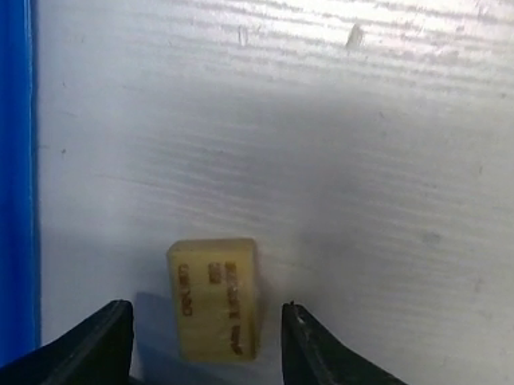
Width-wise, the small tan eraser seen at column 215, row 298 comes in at 0.9 in.
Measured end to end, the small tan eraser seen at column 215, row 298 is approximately 1.3 in.
